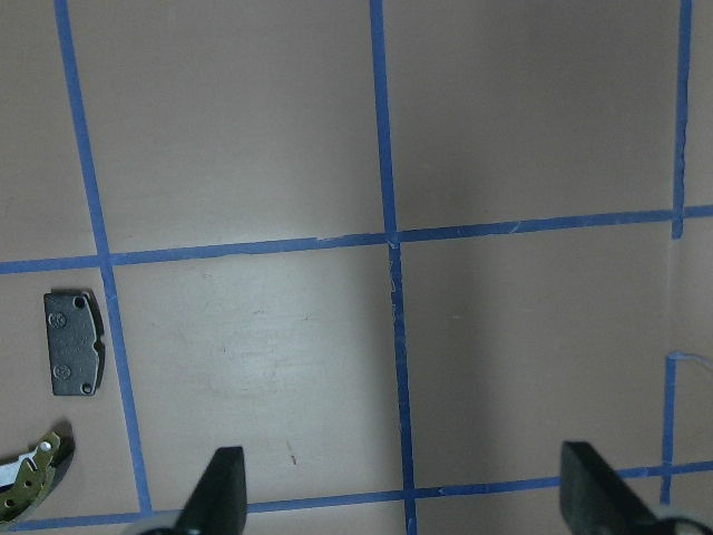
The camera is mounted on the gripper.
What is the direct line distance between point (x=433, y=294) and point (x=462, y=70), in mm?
184 mm
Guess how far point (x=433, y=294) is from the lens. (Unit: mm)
450 mm
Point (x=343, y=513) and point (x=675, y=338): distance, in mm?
343 mm
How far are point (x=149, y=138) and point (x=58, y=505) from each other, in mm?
348 mm
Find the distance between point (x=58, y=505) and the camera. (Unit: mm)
479 mm
